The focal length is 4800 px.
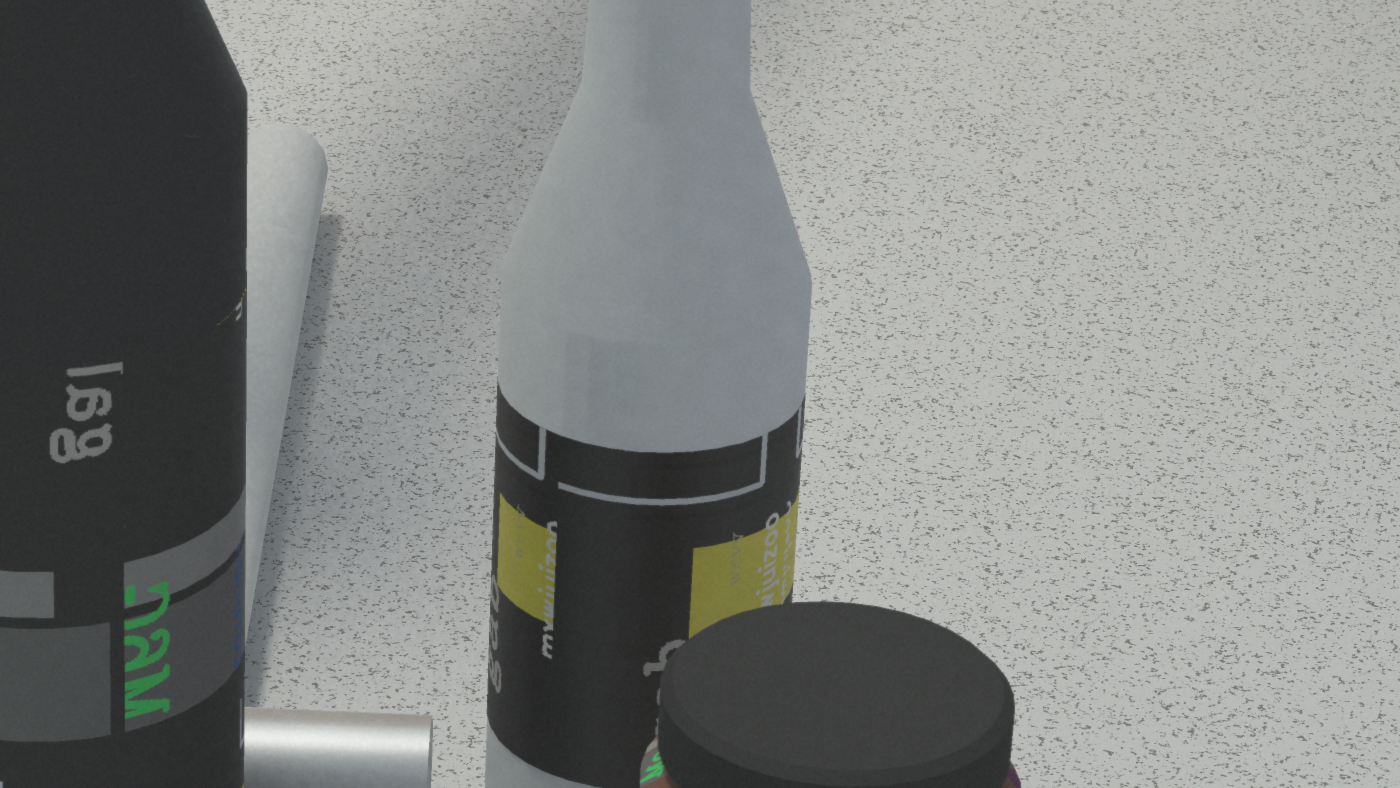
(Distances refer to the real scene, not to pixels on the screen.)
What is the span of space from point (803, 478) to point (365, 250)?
16.2 centimetres

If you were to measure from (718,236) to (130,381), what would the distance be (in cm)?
11.6

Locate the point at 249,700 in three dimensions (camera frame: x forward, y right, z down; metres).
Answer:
(1.043, -0.098, 0.067)

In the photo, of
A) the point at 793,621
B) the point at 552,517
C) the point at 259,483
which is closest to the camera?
the point at 793,621

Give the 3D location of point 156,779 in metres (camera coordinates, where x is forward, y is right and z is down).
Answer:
(0.897, -0.102, 0.072)

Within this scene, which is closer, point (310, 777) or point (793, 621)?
point (793, 621)

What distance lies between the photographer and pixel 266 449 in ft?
3.628

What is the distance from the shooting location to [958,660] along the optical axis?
2.749ft

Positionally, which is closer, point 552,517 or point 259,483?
point 552,517

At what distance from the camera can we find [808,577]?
1.105 m

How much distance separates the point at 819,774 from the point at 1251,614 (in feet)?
1.033

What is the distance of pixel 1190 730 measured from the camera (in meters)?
1.051

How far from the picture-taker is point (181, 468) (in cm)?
87.2

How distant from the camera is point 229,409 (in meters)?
0.881

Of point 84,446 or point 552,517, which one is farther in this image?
point 552,517

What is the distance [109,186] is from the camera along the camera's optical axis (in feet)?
2.745

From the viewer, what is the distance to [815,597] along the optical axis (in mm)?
1097

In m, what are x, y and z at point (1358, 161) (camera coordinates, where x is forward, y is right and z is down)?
(1.333, 0.183, -0.065)

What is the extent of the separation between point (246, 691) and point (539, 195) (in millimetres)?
183

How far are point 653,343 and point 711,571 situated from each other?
0.051m

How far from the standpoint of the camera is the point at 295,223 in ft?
3.968

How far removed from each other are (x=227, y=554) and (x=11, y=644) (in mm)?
45

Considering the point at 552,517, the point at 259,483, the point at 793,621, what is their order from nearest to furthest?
1. the point at 793,621
2. the point at 552,517
3. the point at 259,483
